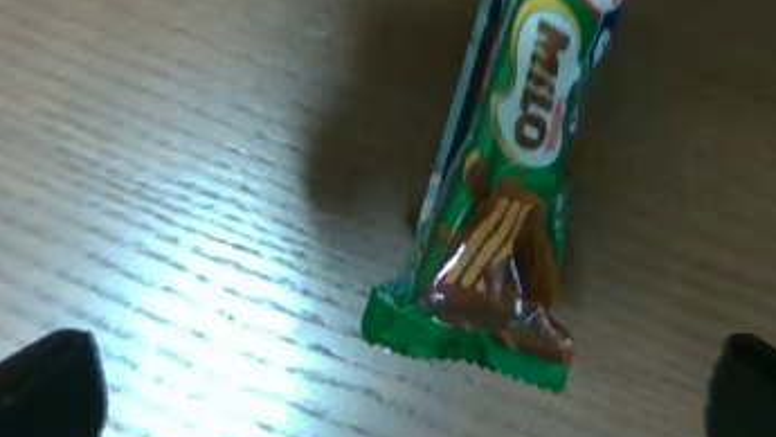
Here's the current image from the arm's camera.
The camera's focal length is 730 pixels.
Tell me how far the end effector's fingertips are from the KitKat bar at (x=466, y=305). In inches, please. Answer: About 1.2 inches.
